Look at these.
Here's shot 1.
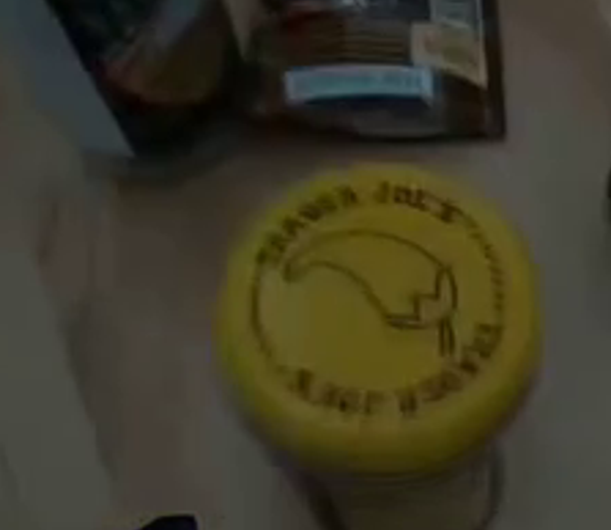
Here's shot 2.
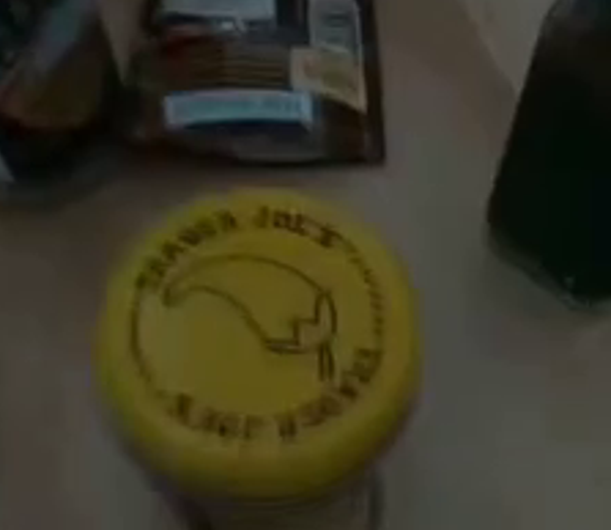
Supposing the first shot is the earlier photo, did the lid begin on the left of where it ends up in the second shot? No.
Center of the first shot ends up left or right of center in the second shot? Left.
